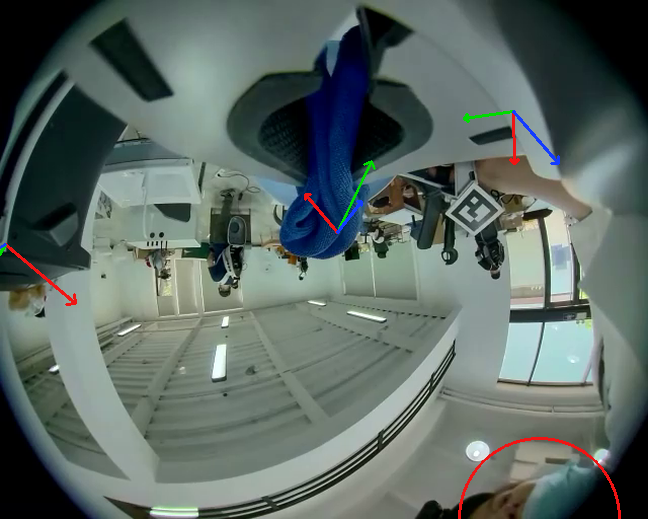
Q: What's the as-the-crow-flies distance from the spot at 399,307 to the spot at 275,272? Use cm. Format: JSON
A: {"answer_cm": 432}
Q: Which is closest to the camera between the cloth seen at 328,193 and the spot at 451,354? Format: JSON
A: {"answer": "cloth seen at 328,193"}
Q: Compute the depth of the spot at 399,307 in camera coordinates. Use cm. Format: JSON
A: {"answer_cm": 441}
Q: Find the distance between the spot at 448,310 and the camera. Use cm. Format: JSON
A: {"answer_cm": 325}
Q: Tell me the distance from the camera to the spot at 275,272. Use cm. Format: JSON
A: {"answer_cm": 531}
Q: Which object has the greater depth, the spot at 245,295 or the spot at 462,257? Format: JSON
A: {"answer": "spot at 245,295"}
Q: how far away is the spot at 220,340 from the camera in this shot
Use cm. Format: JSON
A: {"answer_cm": 316}
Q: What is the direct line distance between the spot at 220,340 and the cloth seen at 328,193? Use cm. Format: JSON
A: {"answer_cm": 456}
